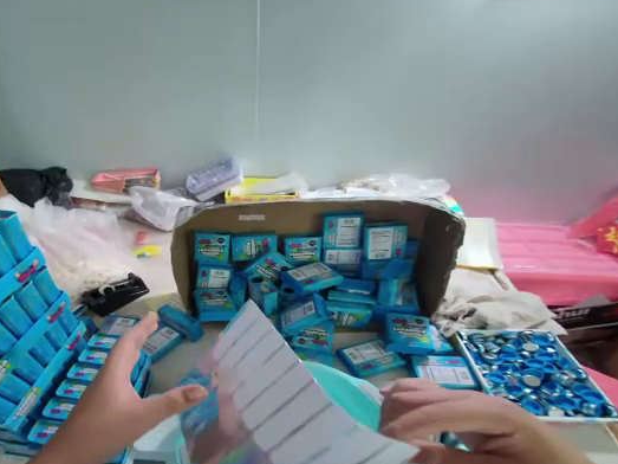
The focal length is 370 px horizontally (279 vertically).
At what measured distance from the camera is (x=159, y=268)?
0.956 meters

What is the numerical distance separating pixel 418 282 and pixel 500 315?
16.2 centimetres

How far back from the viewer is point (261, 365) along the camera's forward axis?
0.254m

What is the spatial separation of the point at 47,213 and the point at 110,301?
0.302 m

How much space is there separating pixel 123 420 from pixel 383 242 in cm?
66.5

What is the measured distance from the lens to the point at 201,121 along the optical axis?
1244 mm

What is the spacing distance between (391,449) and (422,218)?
2.335 feet

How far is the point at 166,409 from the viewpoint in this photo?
230 mm

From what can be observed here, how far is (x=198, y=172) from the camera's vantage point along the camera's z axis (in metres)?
1.241

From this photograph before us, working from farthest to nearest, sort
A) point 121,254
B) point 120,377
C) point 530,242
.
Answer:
point 530,242, point 121,254, point 120,377

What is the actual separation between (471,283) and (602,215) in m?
0.774

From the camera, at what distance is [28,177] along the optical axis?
3.516ft

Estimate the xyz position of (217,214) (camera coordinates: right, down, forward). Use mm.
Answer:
(-200, -51, 796)

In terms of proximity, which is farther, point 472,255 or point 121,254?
point 472,255

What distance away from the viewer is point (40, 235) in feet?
2.411

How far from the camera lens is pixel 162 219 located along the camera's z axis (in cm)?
102.8

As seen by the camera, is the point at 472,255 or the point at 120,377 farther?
the point at 472,255

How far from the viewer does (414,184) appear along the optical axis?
4.116 ft

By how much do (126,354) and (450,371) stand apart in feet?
2.078

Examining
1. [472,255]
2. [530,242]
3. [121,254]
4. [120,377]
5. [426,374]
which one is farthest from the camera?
[530,242]

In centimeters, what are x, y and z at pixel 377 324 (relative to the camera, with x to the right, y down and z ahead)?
(13.9, 25.8, 80.0)

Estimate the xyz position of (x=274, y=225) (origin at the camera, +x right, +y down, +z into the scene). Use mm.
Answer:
(-77, -19, 815)

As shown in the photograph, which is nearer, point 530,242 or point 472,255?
point 472,255
